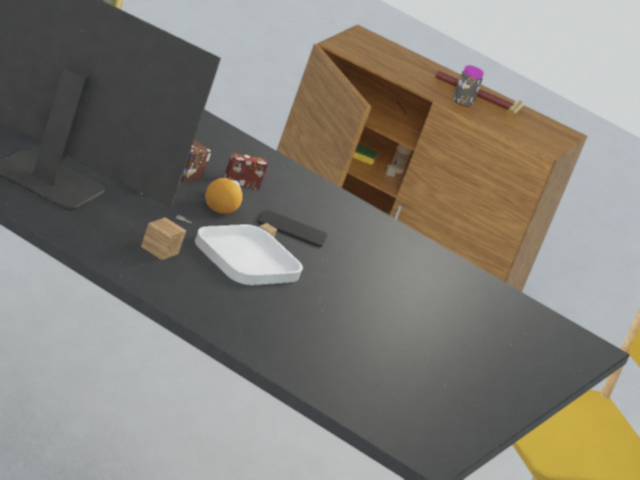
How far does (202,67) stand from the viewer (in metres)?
4.415

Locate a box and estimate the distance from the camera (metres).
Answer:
(246, 170), 4.939 metres

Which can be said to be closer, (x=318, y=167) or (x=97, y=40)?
(x=97, y=40)

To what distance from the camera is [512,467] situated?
20.204 feet

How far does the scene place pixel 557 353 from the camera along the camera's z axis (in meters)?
4.722

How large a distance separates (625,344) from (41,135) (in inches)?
72.43

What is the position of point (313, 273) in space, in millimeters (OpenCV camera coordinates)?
(-15, 75, 4678)

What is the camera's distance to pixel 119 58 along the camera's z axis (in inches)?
176.63

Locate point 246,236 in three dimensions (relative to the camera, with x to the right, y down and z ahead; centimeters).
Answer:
(-16.7, -0.8, 472.6)

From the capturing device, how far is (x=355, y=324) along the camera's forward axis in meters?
4.527

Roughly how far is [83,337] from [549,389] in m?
1.882

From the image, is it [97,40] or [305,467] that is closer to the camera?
[97,40]

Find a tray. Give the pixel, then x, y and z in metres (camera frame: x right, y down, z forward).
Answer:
(248, 254), at (-0.160, 0.032, 4.650)

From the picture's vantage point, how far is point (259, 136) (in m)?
7.705

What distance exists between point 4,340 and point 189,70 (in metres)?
1.683

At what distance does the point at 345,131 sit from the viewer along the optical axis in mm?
6092

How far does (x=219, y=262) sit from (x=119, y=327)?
1636 mm

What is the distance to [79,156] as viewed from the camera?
181.04 inches

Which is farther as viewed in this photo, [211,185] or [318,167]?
[318,167]
